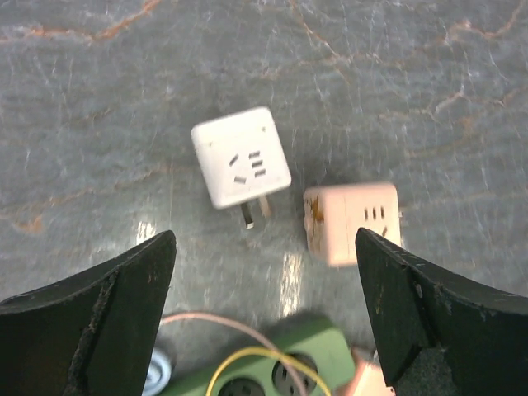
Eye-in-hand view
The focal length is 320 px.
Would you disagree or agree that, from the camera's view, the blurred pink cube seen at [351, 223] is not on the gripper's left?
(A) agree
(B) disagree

A

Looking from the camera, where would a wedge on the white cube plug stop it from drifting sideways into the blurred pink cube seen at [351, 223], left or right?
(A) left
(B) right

B

